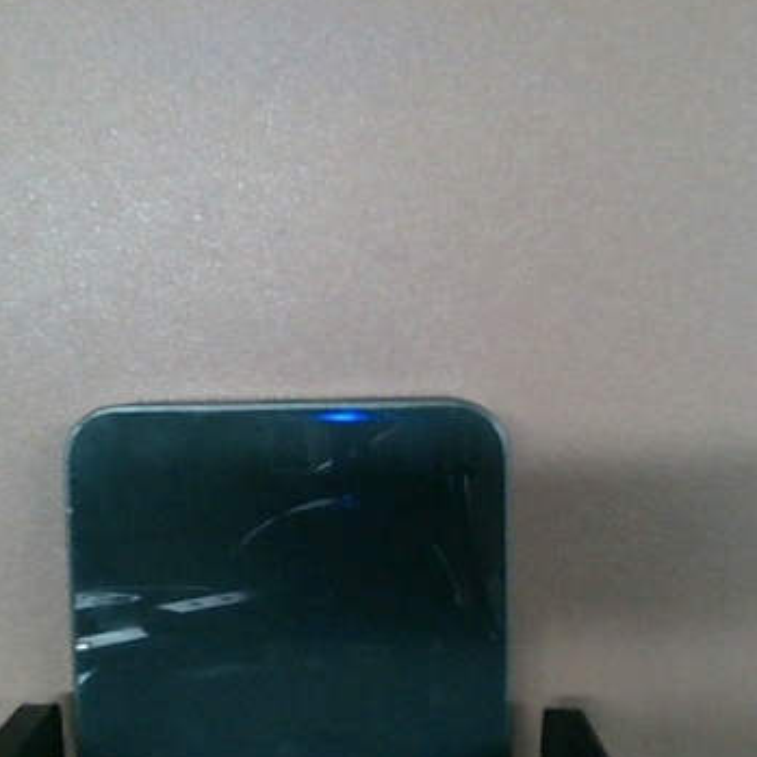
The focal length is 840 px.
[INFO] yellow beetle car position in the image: No yellow beetle car in view
[INFO] black phone pixel: (289, 640)
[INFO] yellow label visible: NO
